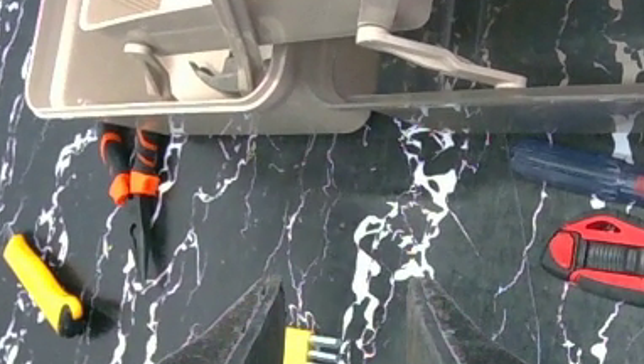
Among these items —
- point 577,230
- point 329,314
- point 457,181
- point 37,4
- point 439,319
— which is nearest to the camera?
point 439,319

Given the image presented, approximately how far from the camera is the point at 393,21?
0.272m

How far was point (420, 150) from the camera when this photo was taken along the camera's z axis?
423 millimetres

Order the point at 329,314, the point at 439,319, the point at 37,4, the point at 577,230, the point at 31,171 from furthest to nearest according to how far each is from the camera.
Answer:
the point at 37,4 > the point at 31,171 > the point at 329,314 > the point at 577,230 > the point at 439,319

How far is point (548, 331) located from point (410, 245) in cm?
9.3

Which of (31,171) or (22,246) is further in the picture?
(31,171)

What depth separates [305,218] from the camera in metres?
0.464

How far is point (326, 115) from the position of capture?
402mm

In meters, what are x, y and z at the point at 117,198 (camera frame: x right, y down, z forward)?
(-0.152, 0.012, 0.551)

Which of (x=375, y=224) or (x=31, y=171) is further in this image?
(x=31, y=171)

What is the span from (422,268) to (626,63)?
0.499ft

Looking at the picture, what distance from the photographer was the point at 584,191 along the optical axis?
35.8cm

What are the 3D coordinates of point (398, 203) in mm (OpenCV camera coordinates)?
(45, 12, 425)

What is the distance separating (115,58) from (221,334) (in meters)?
0.429

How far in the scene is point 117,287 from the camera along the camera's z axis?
560 mm

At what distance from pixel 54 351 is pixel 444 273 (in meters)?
0.349

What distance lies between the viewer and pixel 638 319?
13.14 inches

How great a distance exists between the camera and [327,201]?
45.6 cm

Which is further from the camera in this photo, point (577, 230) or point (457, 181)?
point (457, 181)

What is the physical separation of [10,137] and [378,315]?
43.7 cm

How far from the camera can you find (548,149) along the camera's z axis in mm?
363

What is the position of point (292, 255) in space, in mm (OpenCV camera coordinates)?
(-18, 47, 464)

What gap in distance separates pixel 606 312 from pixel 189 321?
0.281m
